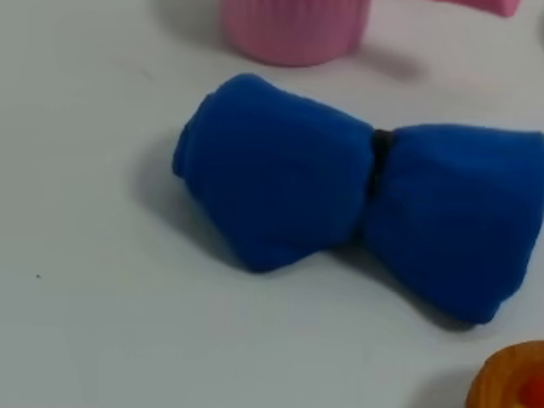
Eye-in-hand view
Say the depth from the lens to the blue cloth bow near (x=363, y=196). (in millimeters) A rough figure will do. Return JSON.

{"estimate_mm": 460}

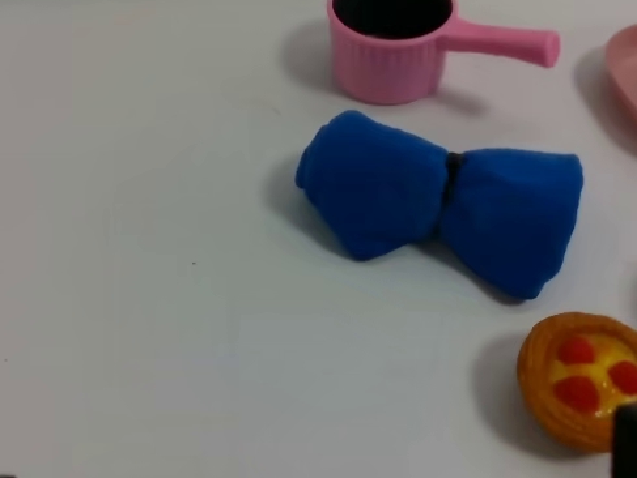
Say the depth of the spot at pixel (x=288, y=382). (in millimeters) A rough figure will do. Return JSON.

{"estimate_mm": 432}

